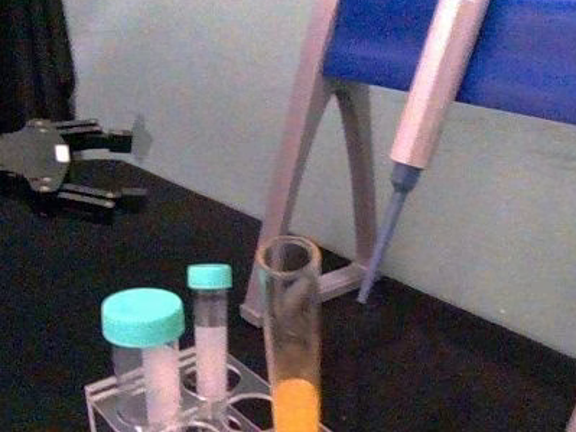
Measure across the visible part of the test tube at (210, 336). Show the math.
True size ≈ 7.0 cm
Opposite edges: (210, 265), (210, 400)
Size in pixels = 400 − 265 = 135 px
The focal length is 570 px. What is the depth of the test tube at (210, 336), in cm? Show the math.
Depth = focal length × true size ÷ size in pixels = 570 × 7.0 ÷ 135 = 29.6 cm
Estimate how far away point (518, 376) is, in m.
0.445
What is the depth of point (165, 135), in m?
0.815
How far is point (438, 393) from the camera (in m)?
0.416
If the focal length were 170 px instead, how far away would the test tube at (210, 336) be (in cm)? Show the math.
Depth = focal length × true size ÷ size in pixels = 170 × 7.0 ÷ 135 = 8.8 cm
